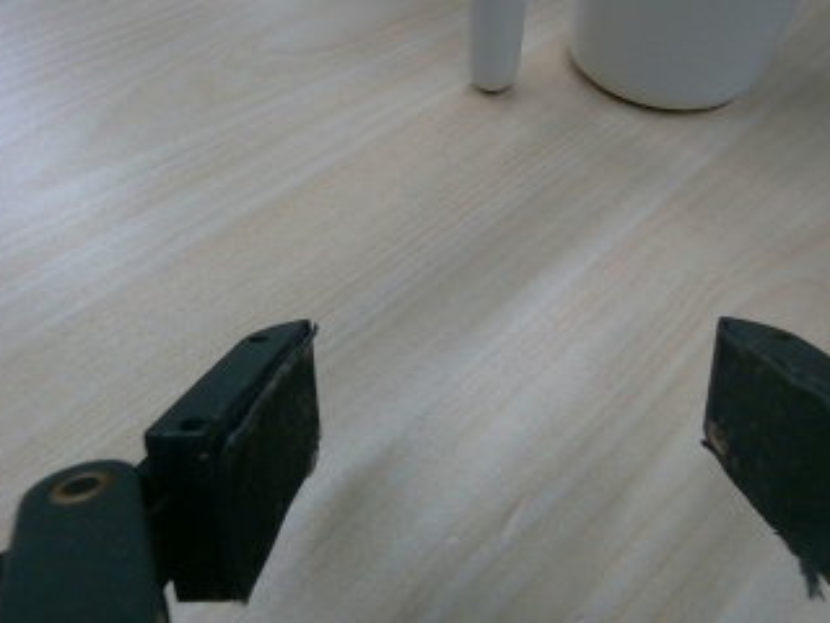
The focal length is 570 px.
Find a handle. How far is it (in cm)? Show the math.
Position in the image: (496, 45)
Edge pixels: (470, 46), (520, 46)
Apparent size = 520 - 470 = 50 px
Real size ~ 1.7 cm
Distance from the camera = focal length * real size / apparent size = 570 * 1.7 / 50 = 19.4 cm
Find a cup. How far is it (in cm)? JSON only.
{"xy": [678, 50], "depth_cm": 17.8}
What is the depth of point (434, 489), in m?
0.121
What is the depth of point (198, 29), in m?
0.216
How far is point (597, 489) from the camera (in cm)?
12.2
